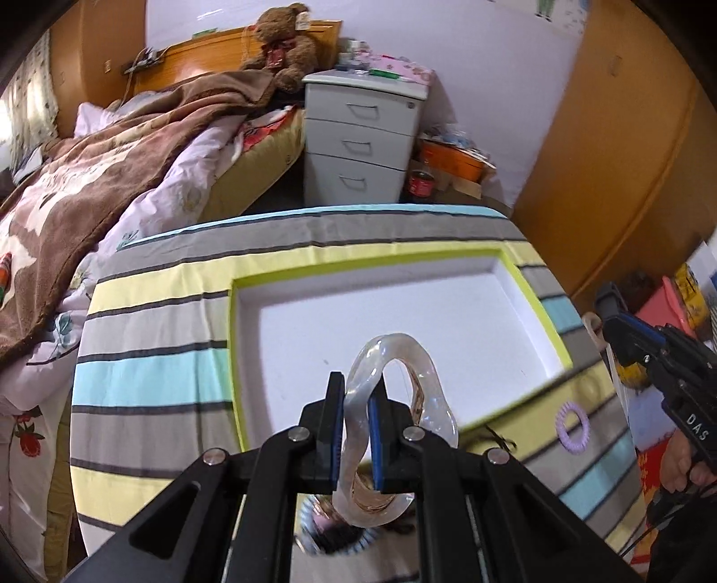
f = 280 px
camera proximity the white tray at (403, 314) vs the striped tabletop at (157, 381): The striped tabletop.
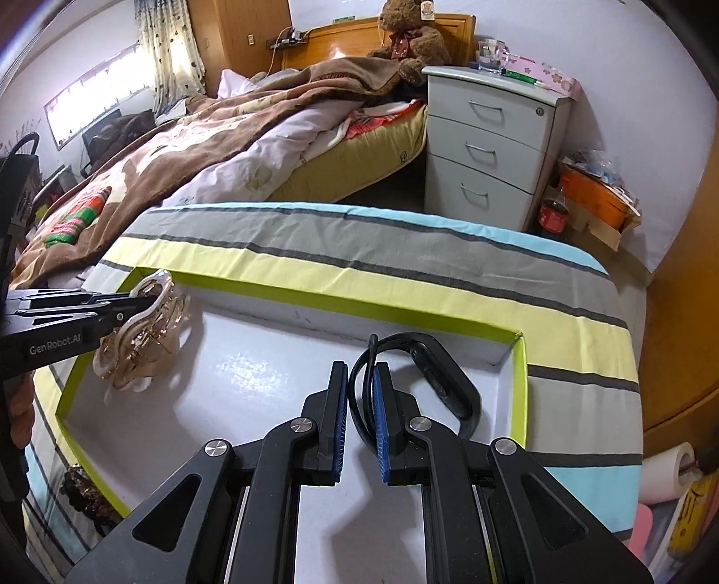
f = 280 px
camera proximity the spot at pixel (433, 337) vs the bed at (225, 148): The spot at pixel (433, 337).
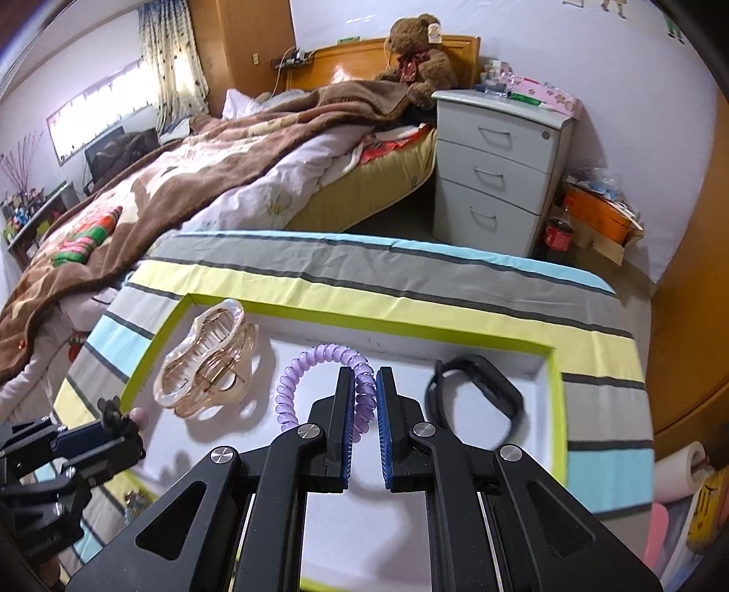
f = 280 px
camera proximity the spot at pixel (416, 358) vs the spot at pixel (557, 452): The spot at pixel (557, 452).
